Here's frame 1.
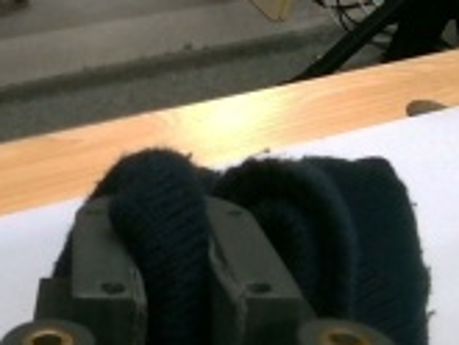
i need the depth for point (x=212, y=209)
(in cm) approx. 11.0 cm
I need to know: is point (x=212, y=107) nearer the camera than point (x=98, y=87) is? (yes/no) yes
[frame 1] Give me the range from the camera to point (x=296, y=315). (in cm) approx. 8.1 cm
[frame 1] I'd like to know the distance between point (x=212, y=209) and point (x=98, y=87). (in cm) approx. 148.6 cm
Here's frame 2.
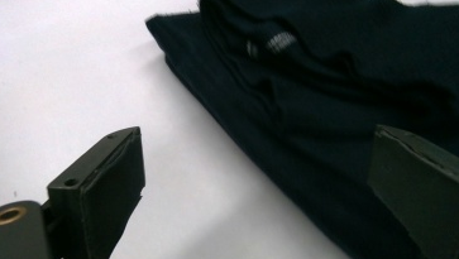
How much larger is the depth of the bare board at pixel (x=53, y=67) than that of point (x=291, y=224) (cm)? approx. 8.6 cm
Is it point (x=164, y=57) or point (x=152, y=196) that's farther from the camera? point (x=164, y=57)
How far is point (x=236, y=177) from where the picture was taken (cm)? approx. 16.2 cm
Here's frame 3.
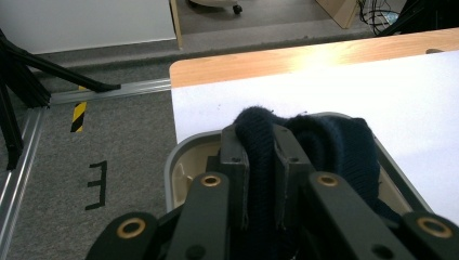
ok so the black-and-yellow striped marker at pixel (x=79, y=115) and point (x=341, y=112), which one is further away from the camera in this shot the black-and-yellow striped marker at pixel (x=79, y=115)
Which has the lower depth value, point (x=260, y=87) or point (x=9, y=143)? point (x=260, y=87)
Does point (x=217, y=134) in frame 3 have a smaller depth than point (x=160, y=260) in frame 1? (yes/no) no
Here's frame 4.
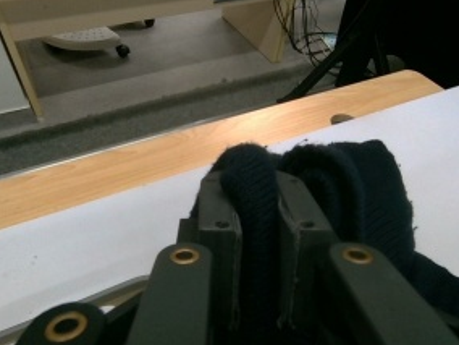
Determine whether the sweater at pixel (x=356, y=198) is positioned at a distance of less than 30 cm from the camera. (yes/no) yes
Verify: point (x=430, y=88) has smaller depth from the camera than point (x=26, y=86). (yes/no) yes
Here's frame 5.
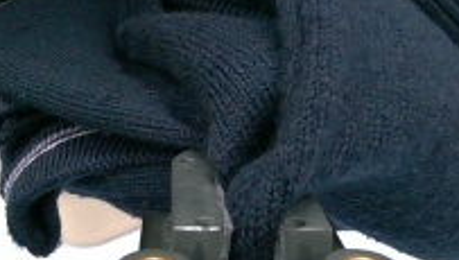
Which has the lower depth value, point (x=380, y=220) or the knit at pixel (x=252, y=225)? the knit at pixel (x=252, y=225)
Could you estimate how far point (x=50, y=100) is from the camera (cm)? approx. 10.7 cm
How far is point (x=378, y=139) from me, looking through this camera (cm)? approx. 9.1 cm
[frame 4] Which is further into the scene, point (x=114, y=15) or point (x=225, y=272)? point (x=114, y=15)
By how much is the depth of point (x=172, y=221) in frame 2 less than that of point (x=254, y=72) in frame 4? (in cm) 162.4 cm
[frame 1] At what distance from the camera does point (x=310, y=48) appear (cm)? approx. 185.1 cm
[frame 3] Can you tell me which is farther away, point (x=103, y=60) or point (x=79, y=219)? point (x=103, y=60)
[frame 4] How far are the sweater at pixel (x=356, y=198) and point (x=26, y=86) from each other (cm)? approx. 146.0 cm
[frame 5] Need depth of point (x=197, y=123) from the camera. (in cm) approx. 10.2 cm
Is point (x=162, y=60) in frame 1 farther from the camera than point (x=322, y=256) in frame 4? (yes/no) yes
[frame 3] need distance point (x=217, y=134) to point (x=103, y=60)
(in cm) approx. 141.3 cm
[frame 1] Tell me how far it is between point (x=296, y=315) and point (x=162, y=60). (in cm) approx. 164.0 cm
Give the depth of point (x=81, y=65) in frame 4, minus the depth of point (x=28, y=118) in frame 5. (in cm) 155.2 cm
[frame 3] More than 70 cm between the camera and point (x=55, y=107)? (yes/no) yes
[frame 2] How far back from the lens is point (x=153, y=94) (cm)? approx. 20.8 cm
